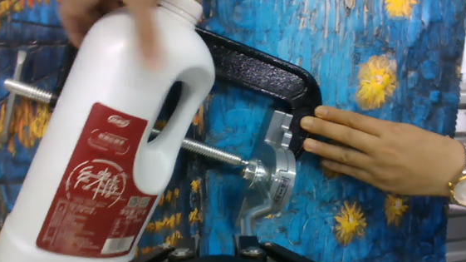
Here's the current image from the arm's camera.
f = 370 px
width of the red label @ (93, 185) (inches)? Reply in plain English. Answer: Side to side, the width of the red label @ (93, 185) is about 3.4 inches.
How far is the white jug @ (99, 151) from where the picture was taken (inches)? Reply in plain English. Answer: Along the camera's viewing axis, the white jug @ (99, 151) is 12.1 inches out.
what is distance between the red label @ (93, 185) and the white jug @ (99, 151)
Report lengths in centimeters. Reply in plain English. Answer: The actual distance between the red label @ (93, 185) and the white jug @ (99, 151) is close to 3.0 centimeters.
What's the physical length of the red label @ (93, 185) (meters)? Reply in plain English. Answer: The actual length of the red label @ (93, 185) is close to 0.134 meters.
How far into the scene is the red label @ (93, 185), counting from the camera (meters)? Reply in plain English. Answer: From where the picture was taken, the red label @ (93, 185) is about 0.314 meters away.
